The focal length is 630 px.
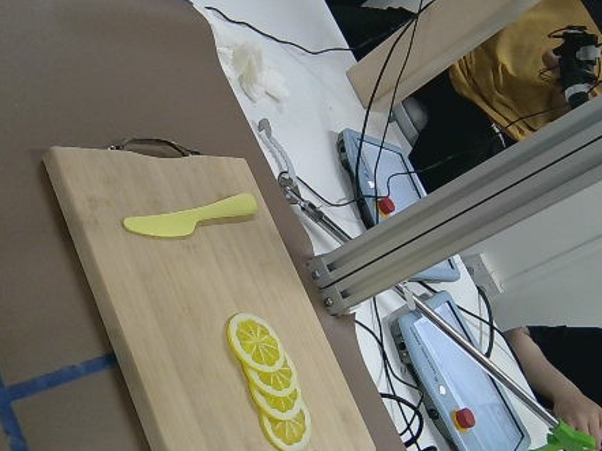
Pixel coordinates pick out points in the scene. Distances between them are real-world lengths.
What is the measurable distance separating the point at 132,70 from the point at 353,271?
0.997 ft

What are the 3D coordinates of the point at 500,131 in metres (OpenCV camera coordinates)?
(0.499, -0.235, 1.623)

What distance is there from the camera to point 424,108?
5.501 feet

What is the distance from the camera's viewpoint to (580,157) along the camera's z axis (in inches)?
21.17

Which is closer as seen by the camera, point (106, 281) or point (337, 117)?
point (106, 281)

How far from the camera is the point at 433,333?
1.01 m

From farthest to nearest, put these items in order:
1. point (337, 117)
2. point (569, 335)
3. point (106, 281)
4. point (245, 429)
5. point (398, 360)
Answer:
point (569, 335)
point (337, 117)
point (398, 360)
point (245, 429)
point (106, 281)

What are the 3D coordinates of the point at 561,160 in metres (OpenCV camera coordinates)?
(0.219, -0.055, 0.545)

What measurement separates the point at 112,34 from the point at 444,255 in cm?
39.7

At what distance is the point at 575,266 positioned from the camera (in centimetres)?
236.3

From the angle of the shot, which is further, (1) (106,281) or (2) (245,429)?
(2) (245,429)

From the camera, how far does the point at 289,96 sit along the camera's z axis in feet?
3.62

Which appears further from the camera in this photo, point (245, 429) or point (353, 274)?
point (353, 274)

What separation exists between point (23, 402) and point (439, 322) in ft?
2.36

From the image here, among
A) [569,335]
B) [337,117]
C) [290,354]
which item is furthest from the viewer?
[569,335]

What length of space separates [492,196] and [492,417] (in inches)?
22.63

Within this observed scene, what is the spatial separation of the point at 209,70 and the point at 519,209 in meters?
0.39

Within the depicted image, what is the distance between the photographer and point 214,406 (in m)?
0.48

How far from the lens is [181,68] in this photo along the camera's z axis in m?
0.70

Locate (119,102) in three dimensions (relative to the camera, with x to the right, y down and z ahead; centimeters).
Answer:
(-17.2, -11.6, 59.6)

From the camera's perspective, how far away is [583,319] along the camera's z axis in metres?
2.36

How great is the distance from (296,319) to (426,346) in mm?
430

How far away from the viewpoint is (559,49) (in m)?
1.50
